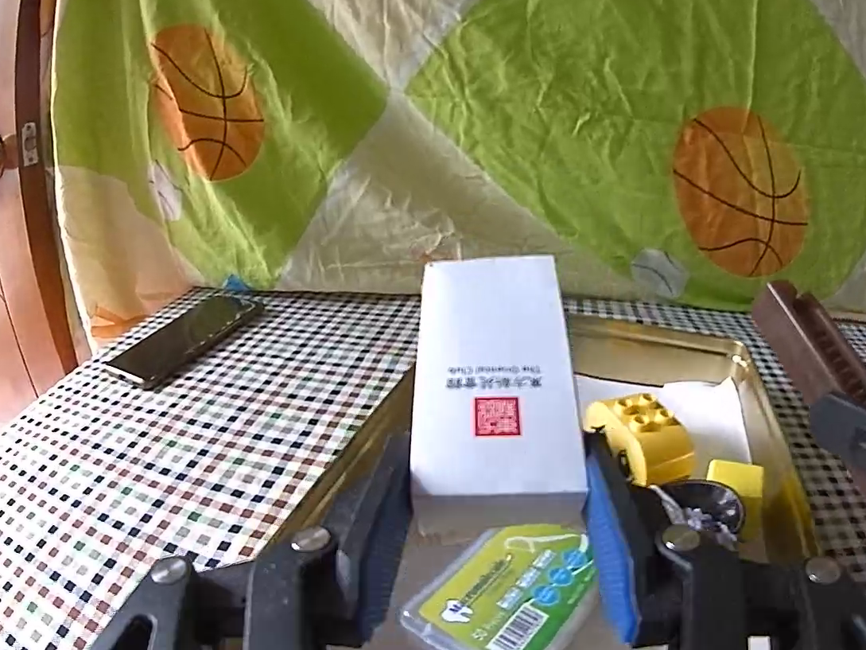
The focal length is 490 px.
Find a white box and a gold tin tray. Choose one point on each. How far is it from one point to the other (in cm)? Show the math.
White box: pixel (499, 456), depth: about 10.7 cm
Gold tin tray: pixel (644, 356), depth: about 32.2 cm
Offset across the image: about 10.2 cm
Depth offset = 32.2 - 10.7 = 21.5 cm
Total distance = sqrt(offset across the image^2 + depth offset^2) = sqrt(10.2^2 + 21.5^2) = 23.8 cm
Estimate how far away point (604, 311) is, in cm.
45.3
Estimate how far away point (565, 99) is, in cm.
37.1
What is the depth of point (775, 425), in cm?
22.5
